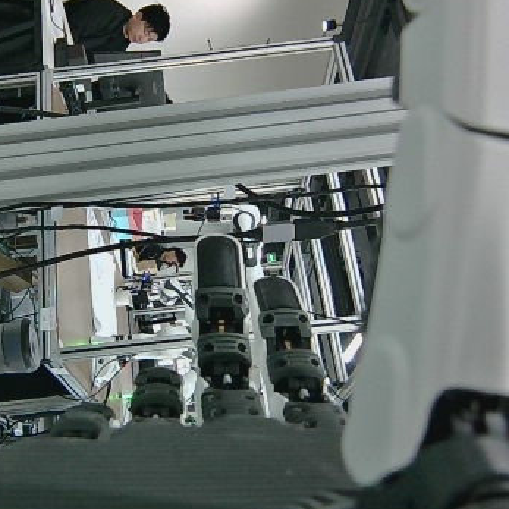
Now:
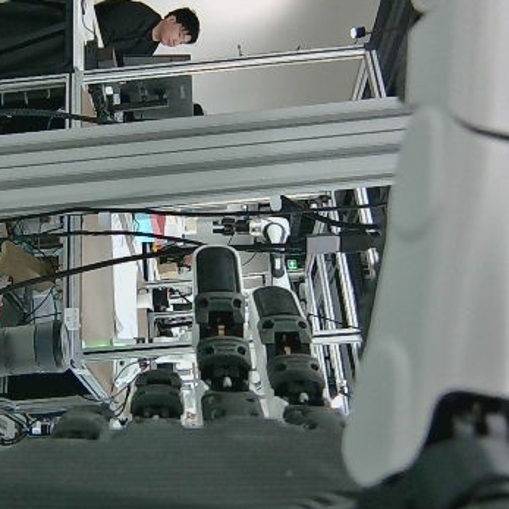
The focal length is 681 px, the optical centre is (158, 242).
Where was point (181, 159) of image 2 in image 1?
[132, 152]
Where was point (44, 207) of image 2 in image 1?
out of view
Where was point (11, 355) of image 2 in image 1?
out of view
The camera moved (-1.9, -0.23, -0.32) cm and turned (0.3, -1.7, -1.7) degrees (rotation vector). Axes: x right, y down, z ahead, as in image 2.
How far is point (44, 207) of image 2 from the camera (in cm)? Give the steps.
Match in image 1: out of view, so can't triangulate
Depth ~ 51.3 cm
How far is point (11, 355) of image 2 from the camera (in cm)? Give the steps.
Match in image 1: out of view, so can't triangulate
Depth ~ 94.5 cm
